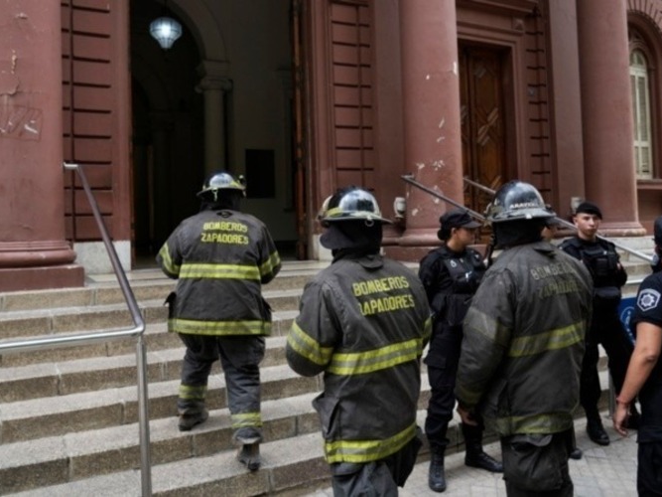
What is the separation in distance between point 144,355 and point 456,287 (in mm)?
2126

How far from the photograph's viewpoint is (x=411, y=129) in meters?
8.24

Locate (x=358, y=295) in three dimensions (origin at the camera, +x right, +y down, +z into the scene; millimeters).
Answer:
(119, 202, 2677)

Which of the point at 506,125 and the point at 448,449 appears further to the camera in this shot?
the point at 506,125

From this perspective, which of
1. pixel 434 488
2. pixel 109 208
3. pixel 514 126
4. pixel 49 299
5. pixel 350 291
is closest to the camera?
pixel 350 291

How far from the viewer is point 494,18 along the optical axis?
10823mm

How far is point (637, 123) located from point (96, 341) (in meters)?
12.8

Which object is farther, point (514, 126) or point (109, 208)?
point (514, 126)

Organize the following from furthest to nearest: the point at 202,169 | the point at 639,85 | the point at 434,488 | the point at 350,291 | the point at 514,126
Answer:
1. the point at 202,169
2. the point at 639,85
3. the point at 514,126
4. the point at 434,488
5. the point at 350,291

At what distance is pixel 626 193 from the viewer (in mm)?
10161

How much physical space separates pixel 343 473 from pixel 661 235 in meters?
1.99

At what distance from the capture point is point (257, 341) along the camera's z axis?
162 inches

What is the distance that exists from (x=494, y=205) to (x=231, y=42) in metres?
11.7

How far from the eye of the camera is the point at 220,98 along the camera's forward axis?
13816 millimetres

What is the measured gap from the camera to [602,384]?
6219 millimetres

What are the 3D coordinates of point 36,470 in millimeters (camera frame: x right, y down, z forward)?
(-1748, 1315, 3645)

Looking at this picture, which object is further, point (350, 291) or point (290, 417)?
point (290, 417)

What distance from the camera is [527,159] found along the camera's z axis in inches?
437

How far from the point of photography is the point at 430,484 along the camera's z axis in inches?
166

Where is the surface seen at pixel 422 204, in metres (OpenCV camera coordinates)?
(1.20, -0.58, 8.22)

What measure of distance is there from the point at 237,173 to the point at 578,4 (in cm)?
763

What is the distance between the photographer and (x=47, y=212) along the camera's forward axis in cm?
582

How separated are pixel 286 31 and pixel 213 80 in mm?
2287
